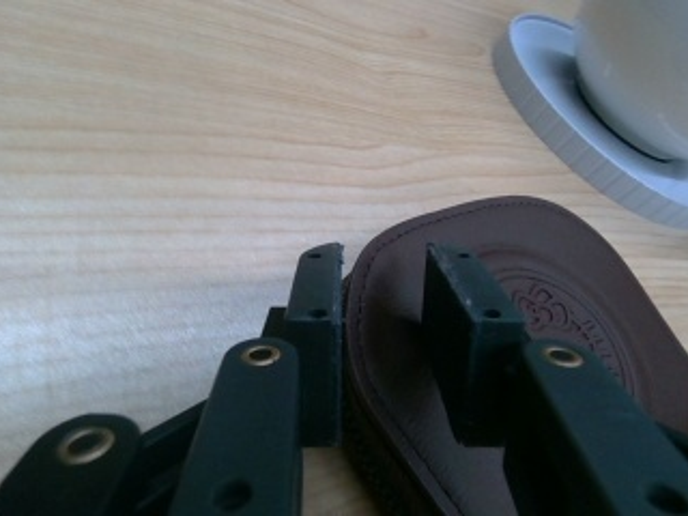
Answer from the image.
Operator: which one closer to camera, the surface at <635, 454> or the point @ <682, 65>?
Robot: the surface at <635, 454>
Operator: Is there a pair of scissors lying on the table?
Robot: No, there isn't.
Operator: Figure out the depth difference between the surface at <274, 162> and the closer surface at <162, 250>
Robot: 1.3 inches
Operator: From the camera's point of view, is the surface at <665, 220> more than 4.3 inches away?
Robot: yes
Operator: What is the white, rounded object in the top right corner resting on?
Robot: It is resting on a round, pale blue-grey base with a ridged edge.
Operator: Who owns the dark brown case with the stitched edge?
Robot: The photo can't tell us who owns the case.
